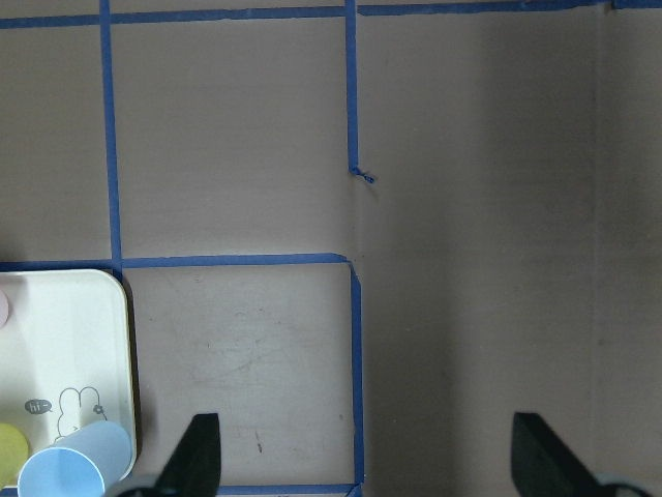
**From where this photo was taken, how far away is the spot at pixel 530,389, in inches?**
Approx. 19.2 in.

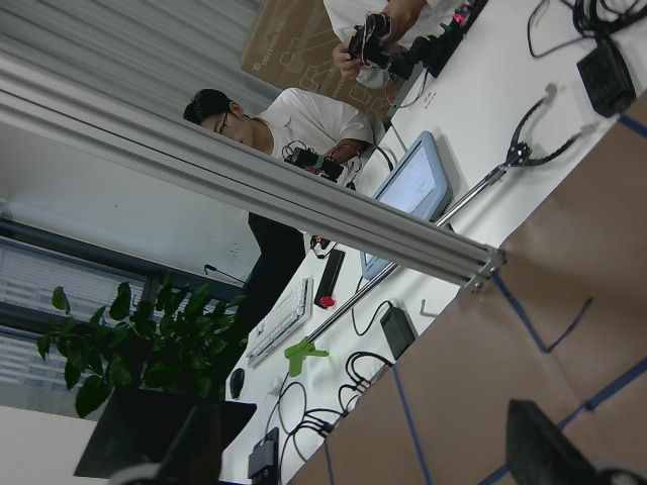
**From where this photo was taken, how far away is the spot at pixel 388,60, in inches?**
Approx. 45.5 in.

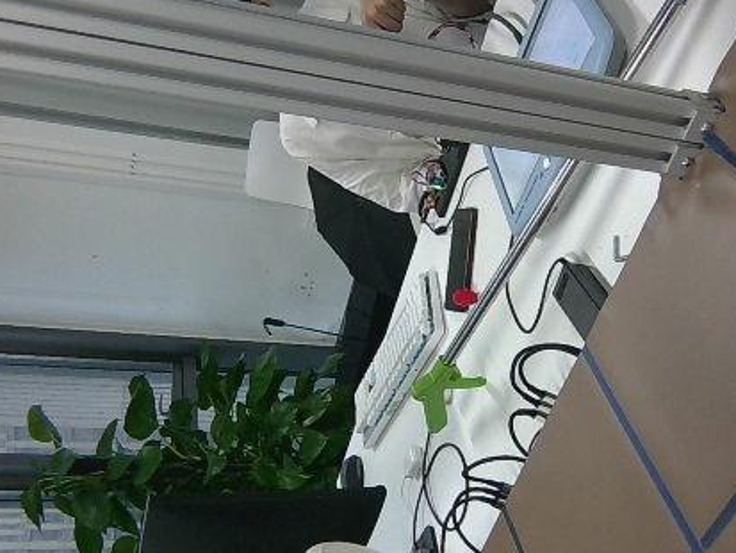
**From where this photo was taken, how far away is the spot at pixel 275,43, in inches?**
Approx. 21.3 in.

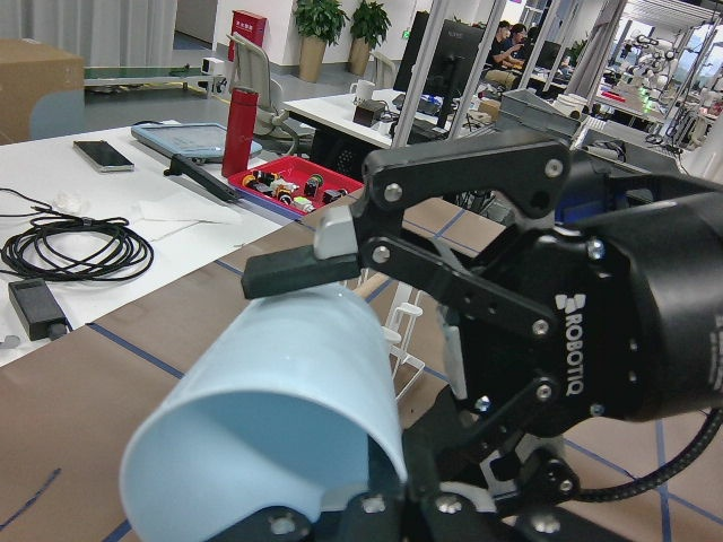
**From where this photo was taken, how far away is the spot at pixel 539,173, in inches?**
Approx. 6.2 in.

